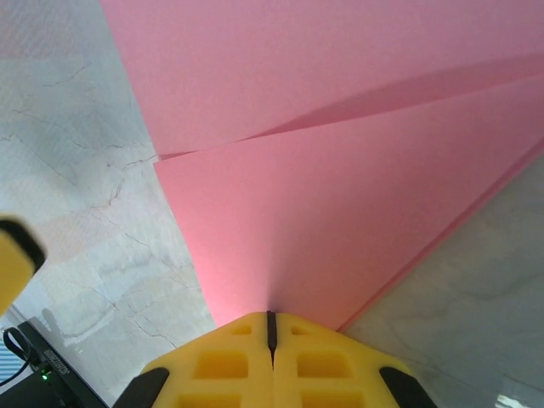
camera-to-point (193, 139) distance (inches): 3.4
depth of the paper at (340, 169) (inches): 2.5
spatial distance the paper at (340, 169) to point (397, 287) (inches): 1.0
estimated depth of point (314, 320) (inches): 3.3
